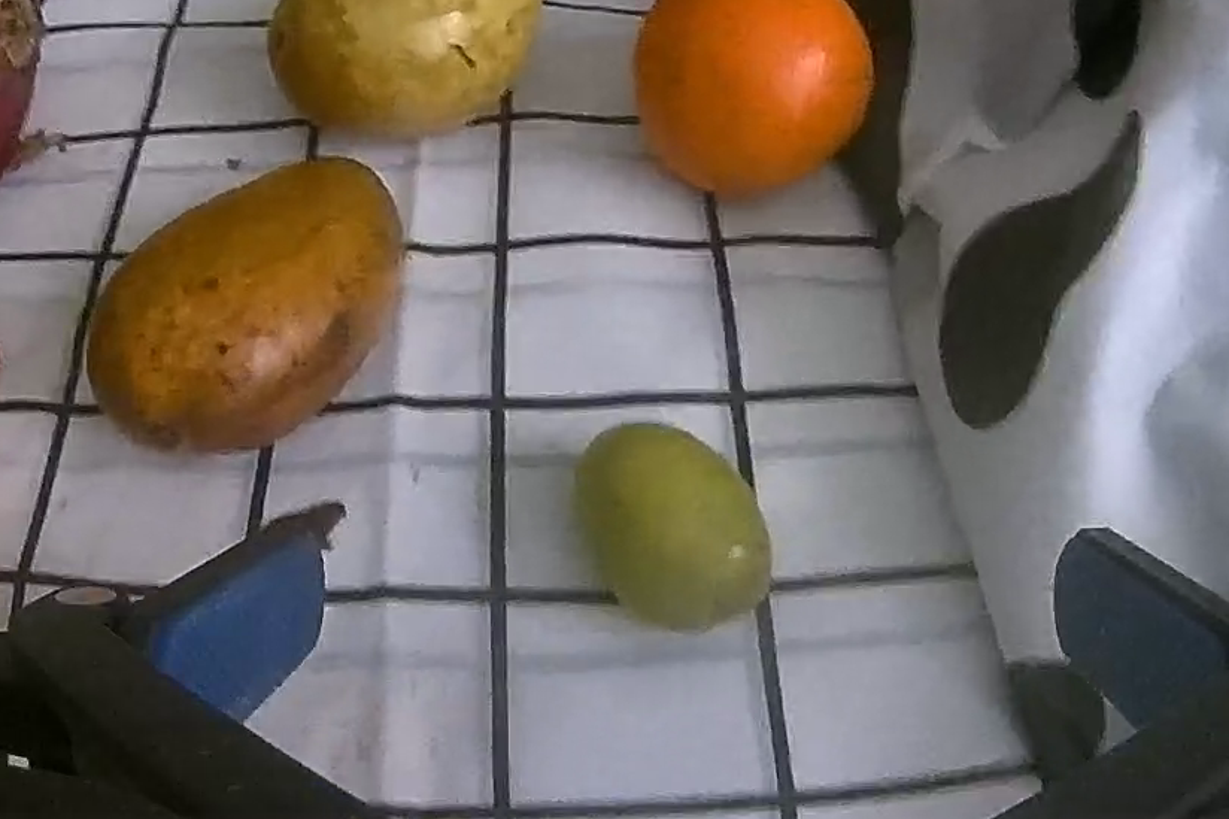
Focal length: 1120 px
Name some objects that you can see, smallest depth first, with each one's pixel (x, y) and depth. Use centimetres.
green oval fruit: [679, 537]; 17.6 cm
brown mango: [236, 322]; 18.2 cm

